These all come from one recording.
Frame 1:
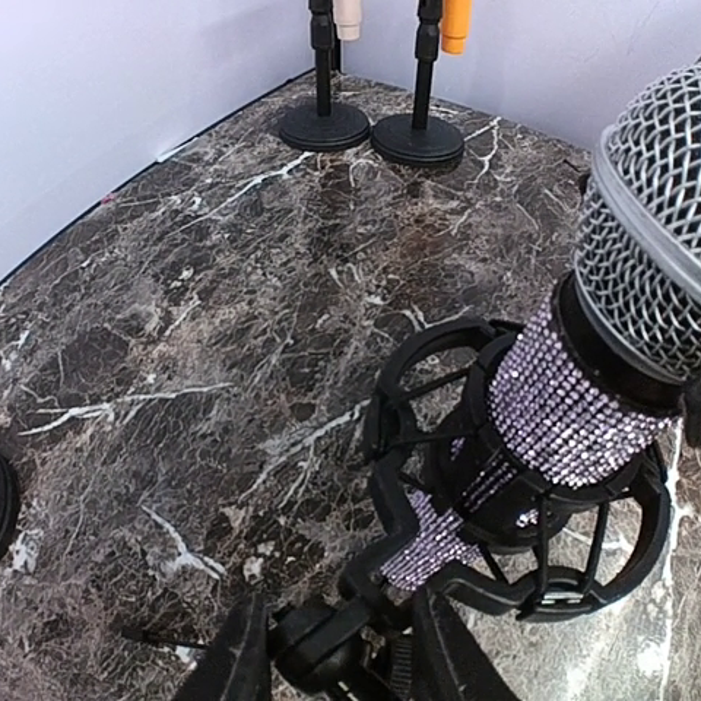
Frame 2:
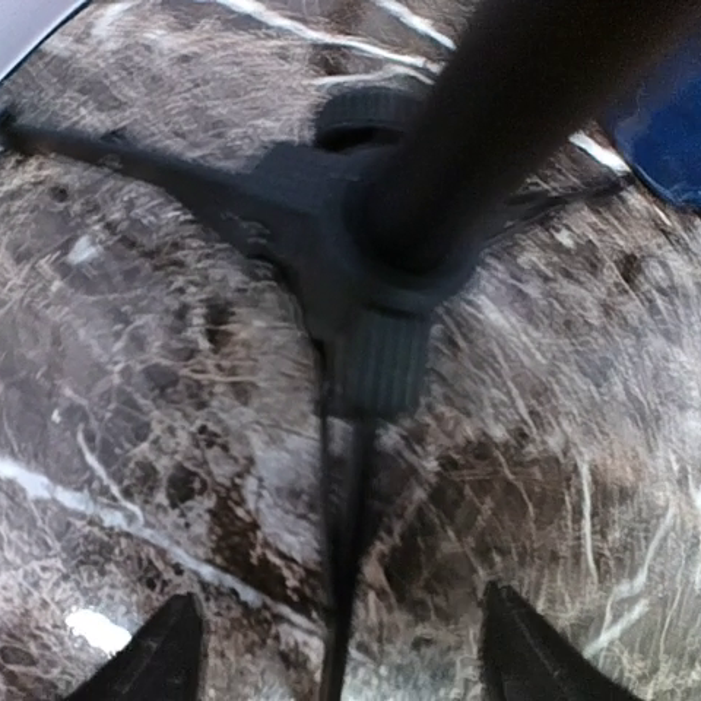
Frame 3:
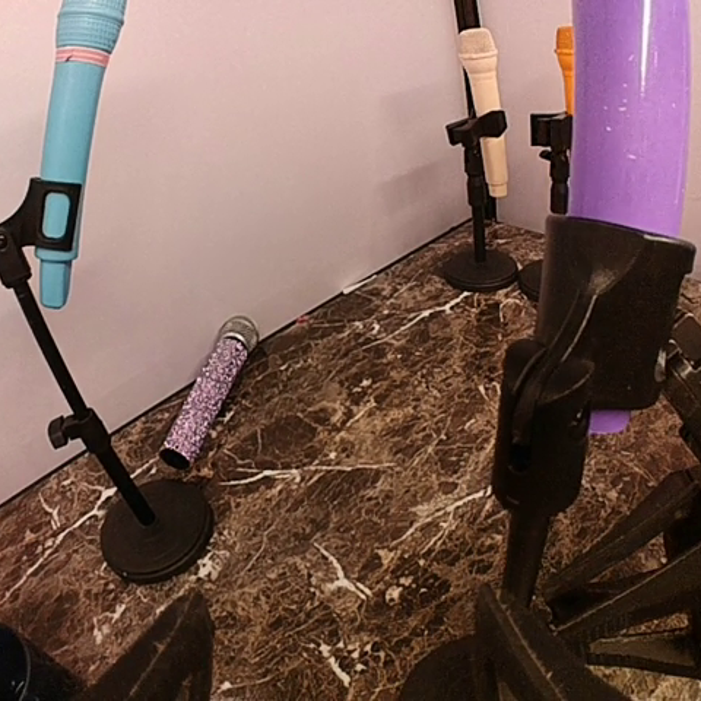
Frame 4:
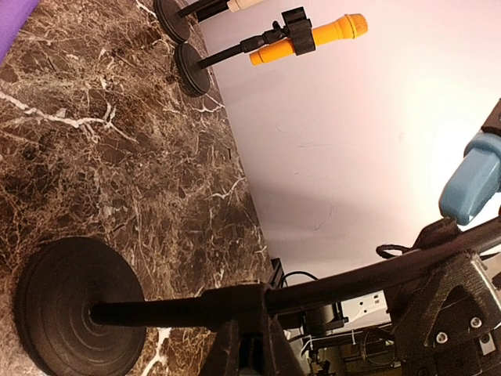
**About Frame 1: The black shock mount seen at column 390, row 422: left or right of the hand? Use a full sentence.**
It's right for the black shock mount seen at column 390, row 422.

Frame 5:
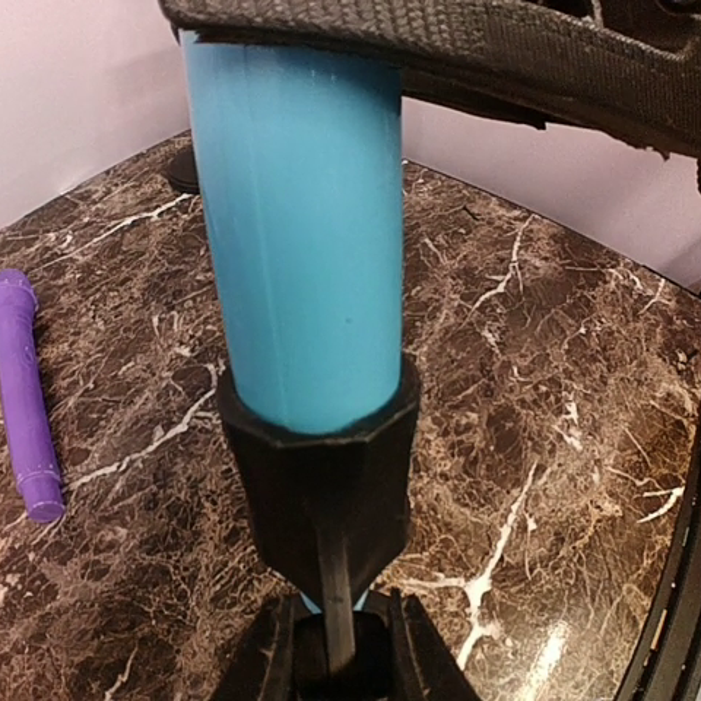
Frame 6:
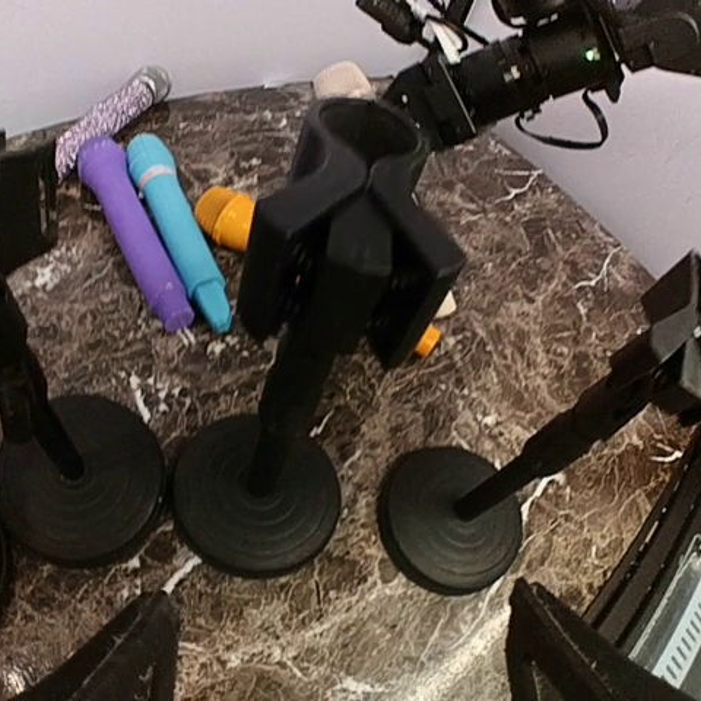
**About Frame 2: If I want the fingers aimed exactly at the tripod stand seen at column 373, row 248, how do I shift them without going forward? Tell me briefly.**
Approximately 3 mm right and 73 mm up.

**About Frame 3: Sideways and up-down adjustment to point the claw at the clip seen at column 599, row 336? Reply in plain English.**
58 mm right and 49 mm up to line up with the clip seen at column 599, row 336.

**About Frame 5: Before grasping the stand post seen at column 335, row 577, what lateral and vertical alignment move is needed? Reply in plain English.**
Needs 2 mm left and 13 mm up to point at the stand post seen at column 335, row 577.

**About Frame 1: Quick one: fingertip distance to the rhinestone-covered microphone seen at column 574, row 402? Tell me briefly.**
Something like 62 mm.

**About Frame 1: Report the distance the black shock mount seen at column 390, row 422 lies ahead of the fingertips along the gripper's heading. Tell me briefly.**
Close to 48 mm.

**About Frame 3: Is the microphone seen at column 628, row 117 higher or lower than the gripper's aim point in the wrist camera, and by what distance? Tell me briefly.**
Shift 99 mm up to line up.

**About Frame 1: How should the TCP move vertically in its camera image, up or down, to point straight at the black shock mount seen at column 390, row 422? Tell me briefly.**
I'd say up.

